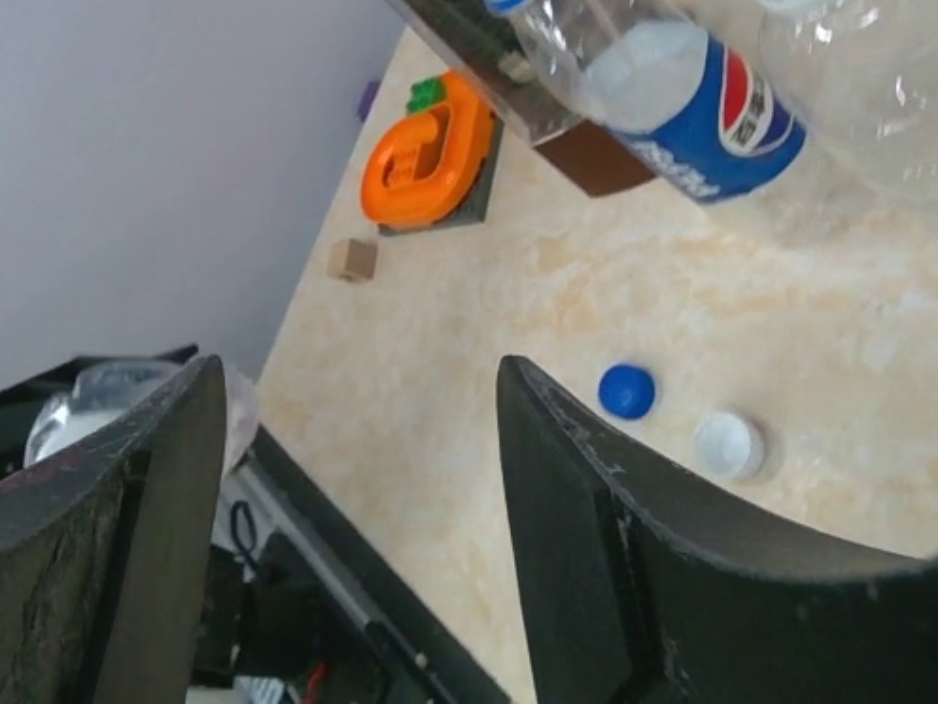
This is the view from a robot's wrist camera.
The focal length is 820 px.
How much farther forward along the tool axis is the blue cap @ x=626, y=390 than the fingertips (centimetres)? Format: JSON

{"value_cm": 14.8}

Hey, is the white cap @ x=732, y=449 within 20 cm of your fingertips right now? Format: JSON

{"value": false}

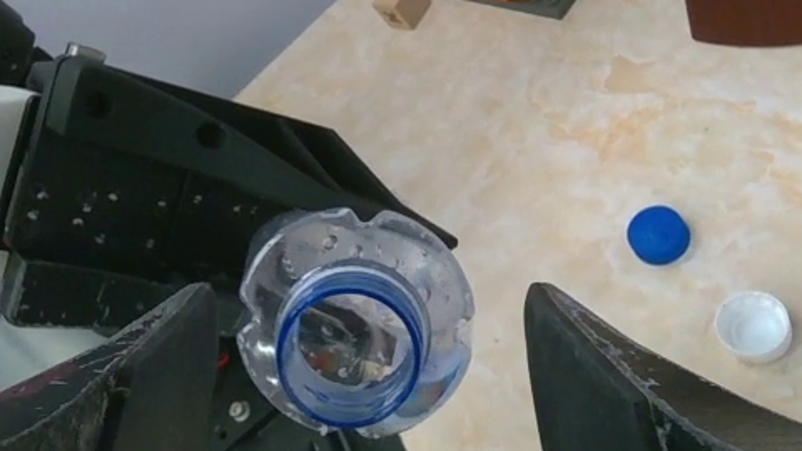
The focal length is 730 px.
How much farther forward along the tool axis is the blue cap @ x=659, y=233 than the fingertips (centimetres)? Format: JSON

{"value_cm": 14.7}

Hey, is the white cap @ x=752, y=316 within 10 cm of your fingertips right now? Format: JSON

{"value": false}

